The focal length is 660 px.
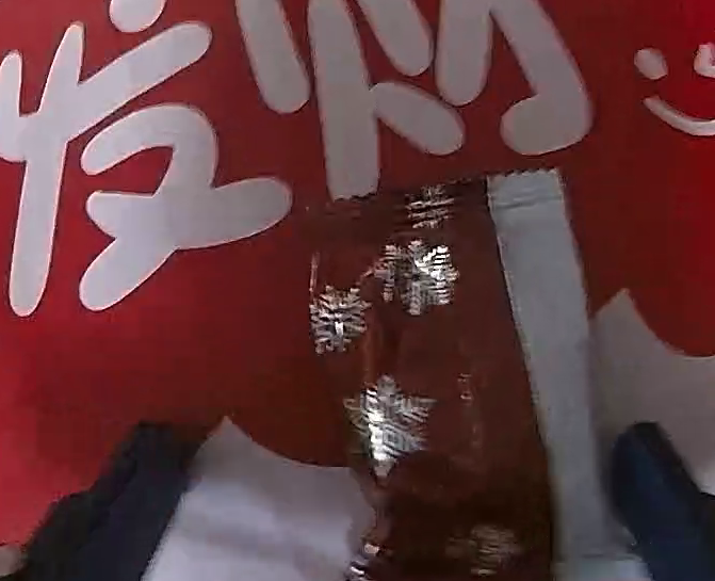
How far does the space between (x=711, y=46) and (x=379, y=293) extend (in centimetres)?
10.5

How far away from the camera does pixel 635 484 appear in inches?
3.77

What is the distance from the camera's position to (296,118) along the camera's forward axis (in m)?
0.135

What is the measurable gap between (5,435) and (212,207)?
0.221 ft

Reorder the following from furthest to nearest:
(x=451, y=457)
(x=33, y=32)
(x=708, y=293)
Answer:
(x=33, y=32) → (x=708, y=293) → (x=451, y=457)

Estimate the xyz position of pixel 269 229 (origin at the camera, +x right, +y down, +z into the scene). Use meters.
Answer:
(-0.018, -0.012, 0.130)

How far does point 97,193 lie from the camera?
0.440 feet

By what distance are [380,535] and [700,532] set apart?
1.98 inches

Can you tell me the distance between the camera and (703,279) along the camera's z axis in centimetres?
12.3

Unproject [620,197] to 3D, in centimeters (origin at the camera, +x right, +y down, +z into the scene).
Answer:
(5.5, -1.9, 12.8)

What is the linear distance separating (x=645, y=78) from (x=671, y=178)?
25 mm

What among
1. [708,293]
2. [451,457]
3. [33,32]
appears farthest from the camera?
[33,32]

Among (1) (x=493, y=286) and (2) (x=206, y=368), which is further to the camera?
(2) (x=206, y=368)

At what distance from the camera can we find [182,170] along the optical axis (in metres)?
0.134

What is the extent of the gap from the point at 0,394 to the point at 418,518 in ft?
0.302

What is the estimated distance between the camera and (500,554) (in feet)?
0.325

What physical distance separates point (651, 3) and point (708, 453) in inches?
4.13

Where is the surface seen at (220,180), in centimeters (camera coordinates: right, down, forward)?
(-2.9, -2.3, 13.3)

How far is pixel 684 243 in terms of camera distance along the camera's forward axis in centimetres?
12.5

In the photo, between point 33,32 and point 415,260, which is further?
point 33,32

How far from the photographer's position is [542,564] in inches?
3.93

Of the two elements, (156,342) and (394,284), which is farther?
(156,342)

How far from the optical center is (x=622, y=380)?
12.0 centimetres
